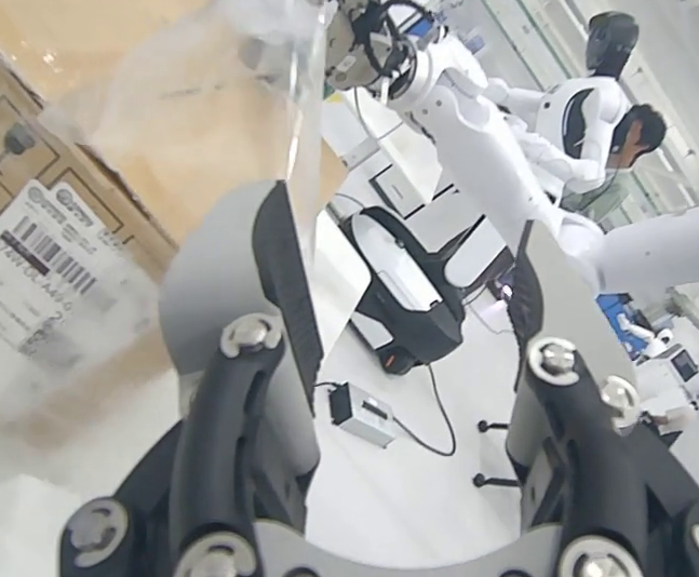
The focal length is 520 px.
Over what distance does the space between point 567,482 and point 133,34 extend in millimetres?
340

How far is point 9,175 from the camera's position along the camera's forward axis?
0.232m

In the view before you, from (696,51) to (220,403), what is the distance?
742.9 centimetres

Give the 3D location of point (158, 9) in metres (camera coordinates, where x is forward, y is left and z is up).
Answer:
(0.358, 0.137, 0.198)

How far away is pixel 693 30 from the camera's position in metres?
5.423

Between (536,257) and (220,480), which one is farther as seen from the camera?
(536,257)

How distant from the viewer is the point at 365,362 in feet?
7.076

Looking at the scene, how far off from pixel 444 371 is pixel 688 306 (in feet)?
13.160

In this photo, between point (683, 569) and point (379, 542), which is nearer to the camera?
point (683, 569)

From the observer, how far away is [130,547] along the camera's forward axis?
0.240 feet

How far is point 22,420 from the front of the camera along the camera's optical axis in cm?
29.7

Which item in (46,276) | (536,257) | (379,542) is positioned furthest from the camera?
(379,542)

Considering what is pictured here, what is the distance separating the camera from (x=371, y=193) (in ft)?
11.510

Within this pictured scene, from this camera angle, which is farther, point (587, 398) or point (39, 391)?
point (39, 391)

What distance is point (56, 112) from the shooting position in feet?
0.710

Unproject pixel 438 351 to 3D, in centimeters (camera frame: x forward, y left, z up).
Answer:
(214.0, -36.8, -26.0)

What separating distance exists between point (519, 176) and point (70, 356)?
49.6 centimetres

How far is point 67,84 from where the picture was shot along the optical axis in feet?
0.767

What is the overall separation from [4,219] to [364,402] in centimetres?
158.5

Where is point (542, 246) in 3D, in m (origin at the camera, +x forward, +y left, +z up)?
(0.119, -0.046, 0.010)

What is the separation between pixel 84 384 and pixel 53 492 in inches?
3.23

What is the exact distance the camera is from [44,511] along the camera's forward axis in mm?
306

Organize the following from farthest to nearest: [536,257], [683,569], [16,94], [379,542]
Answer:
[379,542] > [16,94] > [536,257] > [683,569]
